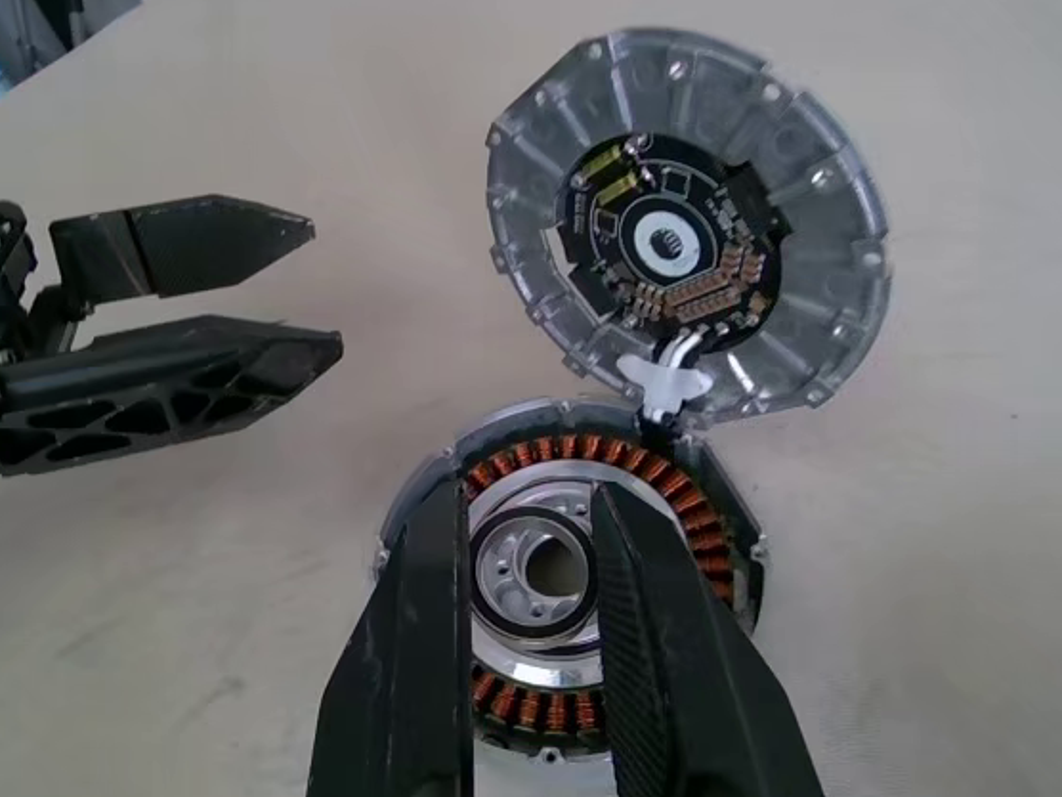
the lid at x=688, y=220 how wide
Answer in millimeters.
Around 90 millimeters across.

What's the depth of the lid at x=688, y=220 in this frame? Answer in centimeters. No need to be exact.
Somewhere near 16 centimeters.

